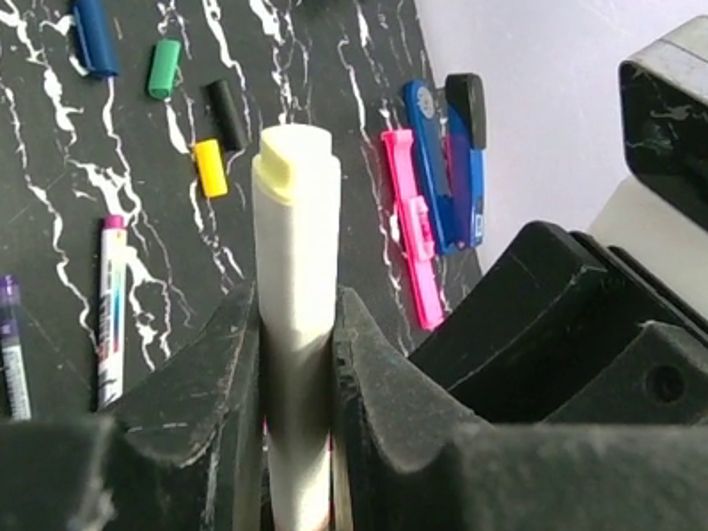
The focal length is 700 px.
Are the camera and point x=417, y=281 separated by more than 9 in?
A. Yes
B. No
A
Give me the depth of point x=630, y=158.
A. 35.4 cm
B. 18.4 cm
B
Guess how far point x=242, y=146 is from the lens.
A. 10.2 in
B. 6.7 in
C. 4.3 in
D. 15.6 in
D
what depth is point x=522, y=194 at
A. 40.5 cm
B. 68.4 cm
B
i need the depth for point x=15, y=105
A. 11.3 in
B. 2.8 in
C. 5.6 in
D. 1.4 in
A
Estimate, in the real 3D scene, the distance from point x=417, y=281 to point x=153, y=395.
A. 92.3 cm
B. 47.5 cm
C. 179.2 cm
B
